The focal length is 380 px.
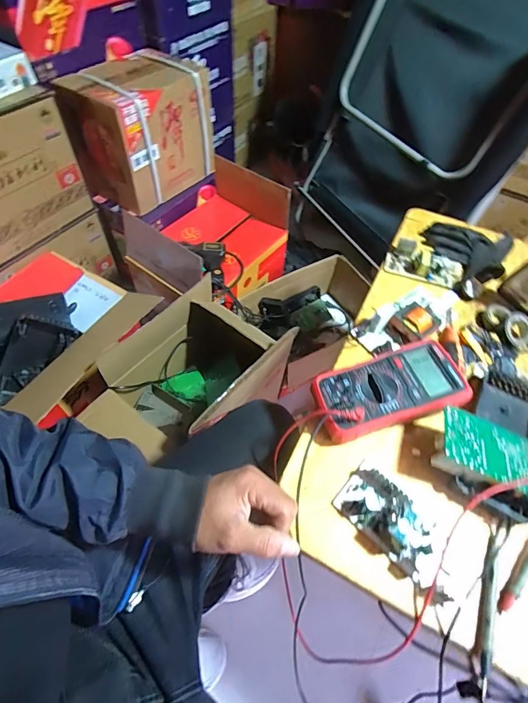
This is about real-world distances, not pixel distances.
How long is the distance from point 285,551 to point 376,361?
10.01 inches

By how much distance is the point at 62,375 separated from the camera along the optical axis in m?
0.753

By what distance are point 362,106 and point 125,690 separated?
1327 millimetres

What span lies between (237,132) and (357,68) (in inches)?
24.89

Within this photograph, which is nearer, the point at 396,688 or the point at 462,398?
the point at 462,398

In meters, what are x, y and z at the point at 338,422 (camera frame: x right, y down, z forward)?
(0.089, 0.083, 0.460)

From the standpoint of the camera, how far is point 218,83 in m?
1.234

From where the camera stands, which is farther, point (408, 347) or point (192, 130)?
point (192, 130)

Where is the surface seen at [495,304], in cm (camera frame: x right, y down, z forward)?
(36.4, -7.6, 59.7)

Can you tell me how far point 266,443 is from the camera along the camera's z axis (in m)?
0.537

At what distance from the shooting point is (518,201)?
3.918 ft

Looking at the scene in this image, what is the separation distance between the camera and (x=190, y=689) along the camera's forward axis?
0.429m

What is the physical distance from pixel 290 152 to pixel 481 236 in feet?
3.190

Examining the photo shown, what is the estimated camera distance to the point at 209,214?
1.111m

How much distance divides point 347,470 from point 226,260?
0.710 m

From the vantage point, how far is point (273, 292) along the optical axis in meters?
1.114

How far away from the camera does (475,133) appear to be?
789 millimetres

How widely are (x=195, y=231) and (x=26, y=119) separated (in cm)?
45.6

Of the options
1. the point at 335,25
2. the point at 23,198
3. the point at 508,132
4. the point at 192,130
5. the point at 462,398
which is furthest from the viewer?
the point at 335,25

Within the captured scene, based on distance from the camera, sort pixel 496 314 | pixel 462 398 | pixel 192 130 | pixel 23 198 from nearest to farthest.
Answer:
pixel 462 398
pixel 496 314
pixel 23 198
pixel 192 130

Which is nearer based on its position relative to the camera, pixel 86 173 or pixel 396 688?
pixel 396 688

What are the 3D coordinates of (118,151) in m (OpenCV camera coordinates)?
(-0.357, -0.492, 0.894)

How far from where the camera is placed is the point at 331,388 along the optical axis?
0.480 m
